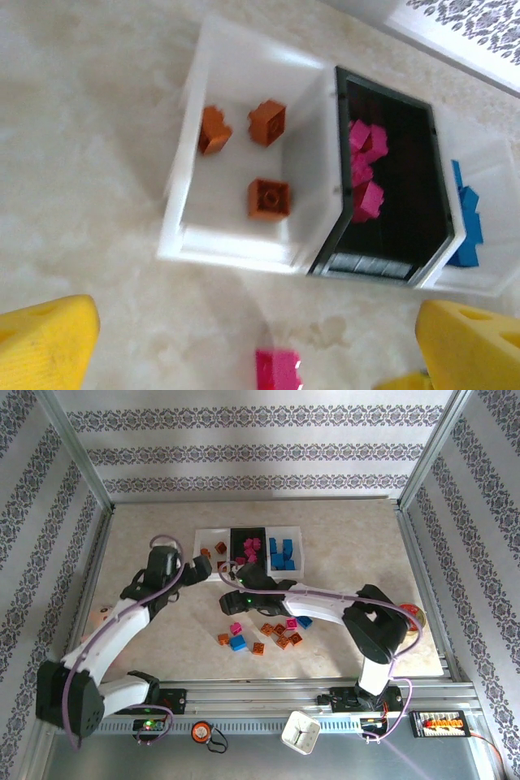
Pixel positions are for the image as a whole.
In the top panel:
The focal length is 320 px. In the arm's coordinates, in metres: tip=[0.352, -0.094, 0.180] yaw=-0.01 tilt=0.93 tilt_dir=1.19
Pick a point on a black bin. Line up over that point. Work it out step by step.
Black bin: pixel (400, 243)
Where the gripper would land: (158, 322)
Gap right in the picture ≈ 0.220 m
Gap up in the picture ≈ 0.074 m
Picture right, in the arm's axes = (cos(yaw), sin(yaw)) = (cos(-0.01), sin(-0.01)) = (1.000, -0.010)
Picture up, in the arm's axes = (-sin(yaw), cos(yaw)) = (0.010, 1.000)
Move = gap right × picture right + gap up × picture up = 0.220 × (1.000, -0.010) + 0.074 × (0.010, 1.000) = (0.221, 0.072) m
Target = tip + move = (0.352, -0.094) + (0.221, 0.072) = (0.573, -0.022) m
Distance to move = √(0.221² + 0.072²) = 0.232 m
Lined up already (within 0.02 m)? 0.232 ≥ 0.02, so no
